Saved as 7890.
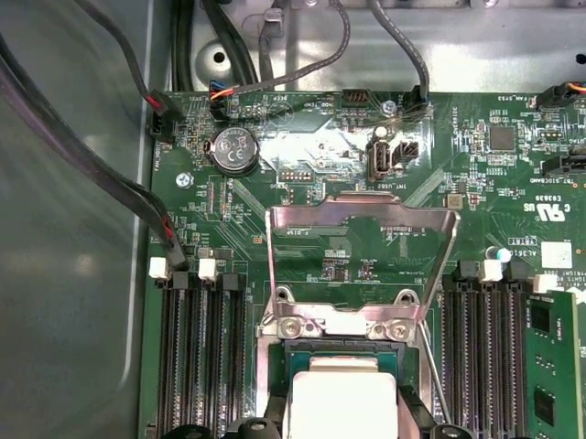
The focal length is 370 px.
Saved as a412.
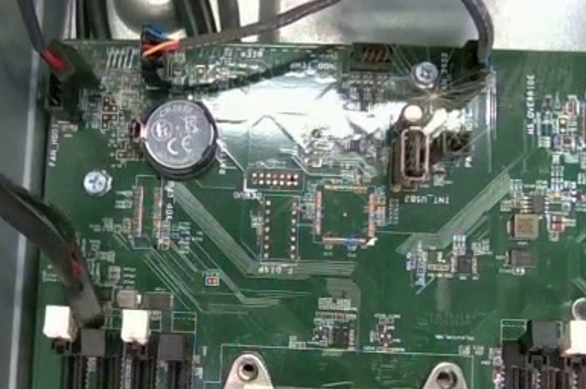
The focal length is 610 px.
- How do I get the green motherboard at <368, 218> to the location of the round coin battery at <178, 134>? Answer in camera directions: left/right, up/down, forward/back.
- Left: 5.4cm, up: 2.3cm and back: 0.2cm.
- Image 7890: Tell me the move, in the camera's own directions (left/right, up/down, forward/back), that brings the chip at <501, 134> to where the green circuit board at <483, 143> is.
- Left: 0.8cm, down: 0.4cm and forward: 0.0cm.
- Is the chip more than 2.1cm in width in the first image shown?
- No.
